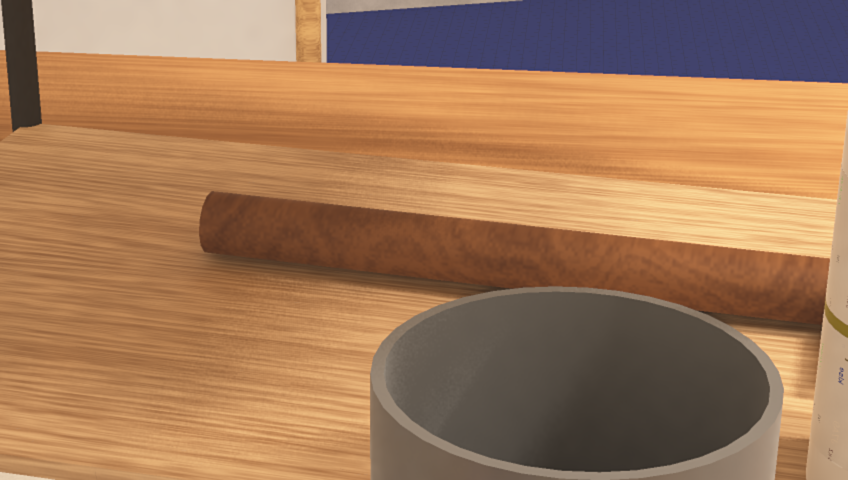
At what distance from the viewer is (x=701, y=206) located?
729 millimetres

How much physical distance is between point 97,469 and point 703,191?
327mm

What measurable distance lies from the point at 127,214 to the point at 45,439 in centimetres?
18.8

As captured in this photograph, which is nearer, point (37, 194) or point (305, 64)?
point (37, 194)

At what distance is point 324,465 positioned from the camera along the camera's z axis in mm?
527

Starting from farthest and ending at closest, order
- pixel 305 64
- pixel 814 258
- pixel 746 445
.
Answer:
pixel 305 64 > pixel 814 258 > pixel 746 445

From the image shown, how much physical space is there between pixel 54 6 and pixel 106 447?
1276 mm

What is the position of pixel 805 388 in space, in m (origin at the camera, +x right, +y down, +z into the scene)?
(0.130, 0.051, 0.578)

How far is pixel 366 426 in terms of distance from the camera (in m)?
0.550

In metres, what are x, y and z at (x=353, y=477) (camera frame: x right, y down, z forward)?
(-0.022, 0.073, 0.521)

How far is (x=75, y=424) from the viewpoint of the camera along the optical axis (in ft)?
1.802

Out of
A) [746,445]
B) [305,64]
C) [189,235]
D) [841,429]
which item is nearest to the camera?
[746,445]

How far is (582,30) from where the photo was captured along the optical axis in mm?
4053

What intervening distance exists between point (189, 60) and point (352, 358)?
1.267ft

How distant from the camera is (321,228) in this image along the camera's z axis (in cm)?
64.9

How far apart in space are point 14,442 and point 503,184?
283 millimetres

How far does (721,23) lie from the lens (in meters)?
4.123

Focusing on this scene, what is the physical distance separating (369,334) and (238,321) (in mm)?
49

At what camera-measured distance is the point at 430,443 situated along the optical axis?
0.350 m

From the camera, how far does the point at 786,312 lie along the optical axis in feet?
2.011

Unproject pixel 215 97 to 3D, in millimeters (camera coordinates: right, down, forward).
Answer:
(-108, -74, 880)

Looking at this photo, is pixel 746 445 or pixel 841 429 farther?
pixel 841 429
